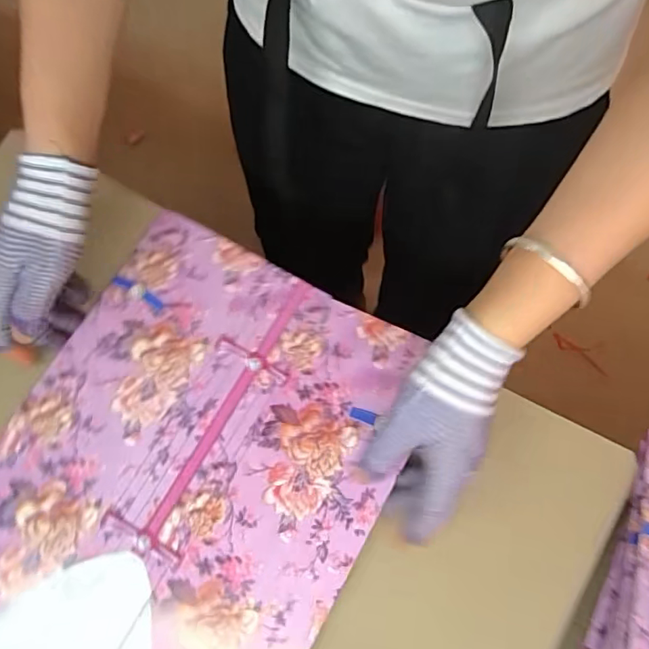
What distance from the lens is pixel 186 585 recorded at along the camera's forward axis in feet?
1.173

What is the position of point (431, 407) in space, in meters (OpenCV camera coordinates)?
(0.064, 0.051, 0.308)

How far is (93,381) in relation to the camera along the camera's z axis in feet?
1.327

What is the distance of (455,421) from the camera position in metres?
0.309

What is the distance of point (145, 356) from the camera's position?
1.349 feet

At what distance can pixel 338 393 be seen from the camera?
15.60 inches

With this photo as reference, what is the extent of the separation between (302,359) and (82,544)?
21.1 cm

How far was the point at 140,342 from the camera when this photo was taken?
0.414 meters

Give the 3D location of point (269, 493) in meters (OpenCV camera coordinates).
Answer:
(-0.041, 0.126, 0.373)

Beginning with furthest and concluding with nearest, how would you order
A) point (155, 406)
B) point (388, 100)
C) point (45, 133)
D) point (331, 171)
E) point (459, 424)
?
point (331, 171)
point (388, 100)
point (155, 406)
point (45, 133)
point (459, 424)

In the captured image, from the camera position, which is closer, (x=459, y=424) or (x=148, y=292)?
(x=459, y=424)

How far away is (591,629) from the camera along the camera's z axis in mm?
379

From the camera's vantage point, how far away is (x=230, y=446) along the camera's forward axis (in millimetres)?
390

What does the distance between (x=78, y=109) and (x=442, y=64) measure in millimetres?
266

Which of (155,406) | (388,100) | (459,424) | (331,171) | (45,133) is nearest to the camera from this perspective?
(459,424)

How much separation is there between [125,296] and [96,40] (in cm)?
18.0

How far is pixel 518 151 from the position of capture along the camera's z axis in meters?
0.509

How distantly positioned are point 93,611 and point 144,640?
0.137 feet

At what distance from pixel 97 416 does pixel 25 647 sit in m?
0.164

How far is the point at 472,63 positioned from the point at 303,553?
1.246ft

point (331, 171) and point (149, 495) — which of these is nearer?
point (149, 495)

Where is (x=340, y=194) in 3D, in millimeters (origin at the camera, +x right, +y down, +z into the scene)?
(20, -158, 657)

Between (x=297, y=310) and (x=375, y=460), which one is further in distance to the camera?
(x=297, y=310)
